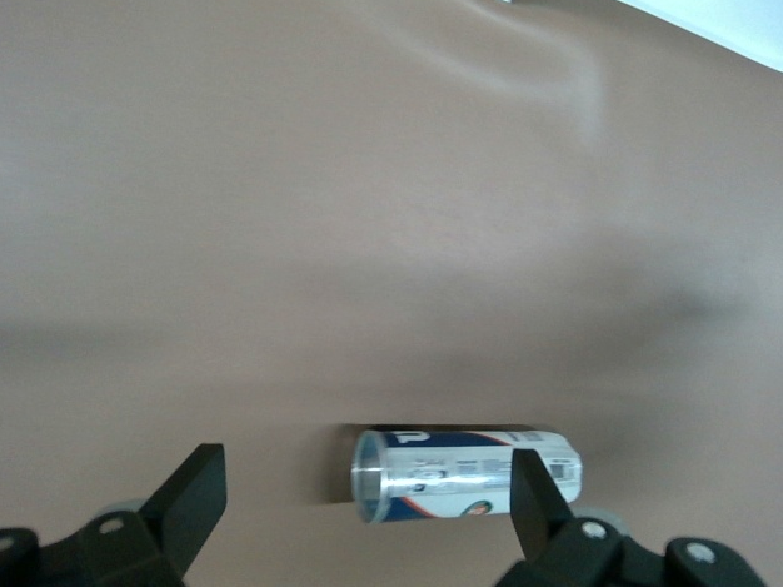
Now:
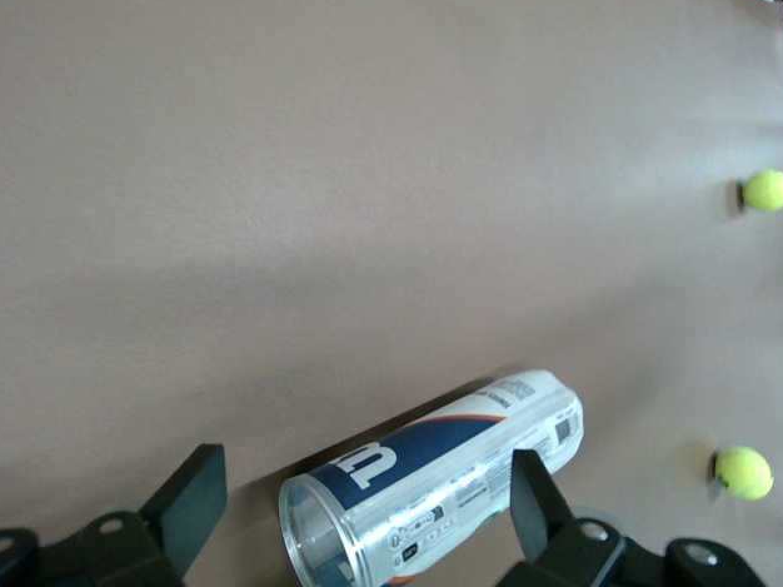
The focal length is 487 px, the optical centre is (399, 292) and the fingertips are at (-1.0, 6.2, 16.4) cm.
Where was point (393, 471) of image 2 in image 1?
[423, 442]
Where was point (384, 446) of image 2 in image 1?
[425, 432]
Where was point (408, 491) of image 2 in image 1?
[428, 455]
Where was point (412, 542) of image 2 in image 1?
[422, 482]
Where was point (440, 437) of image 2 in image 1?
[461, 436]
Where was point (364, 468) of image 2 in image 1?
[407, 436]
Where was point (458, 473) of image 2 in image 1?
[464, 459]
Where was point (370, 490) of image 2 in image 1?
[405, 444]
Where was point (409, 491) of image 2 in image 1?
[429, 455]
